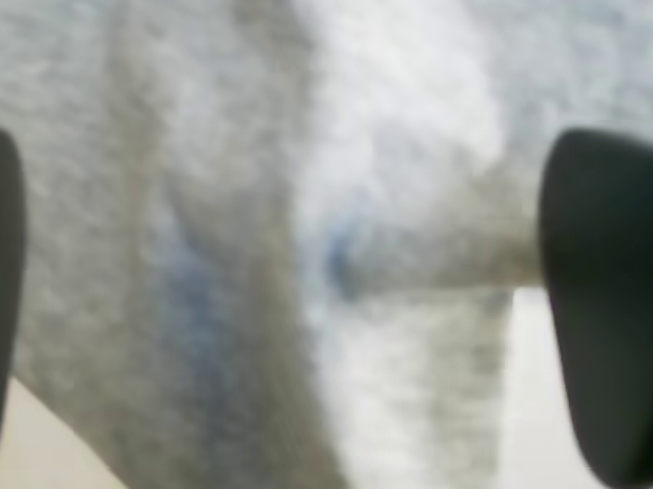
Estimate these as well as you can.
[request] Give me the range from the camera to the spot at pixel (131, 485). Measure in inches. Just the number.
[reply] 7.2
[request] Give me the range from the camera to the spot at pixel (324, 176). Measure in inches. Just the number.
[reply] 6.0
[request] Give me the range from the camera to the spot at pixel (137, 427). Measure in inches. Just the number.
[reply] 7.1
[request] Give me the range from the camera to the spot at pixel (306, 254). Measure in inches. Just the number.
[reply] 6.0
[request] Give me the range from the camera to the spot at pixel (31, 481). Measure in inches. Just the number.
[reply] 7.7
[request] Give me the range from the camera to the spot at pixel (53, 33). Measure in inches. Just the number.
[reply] 7.2
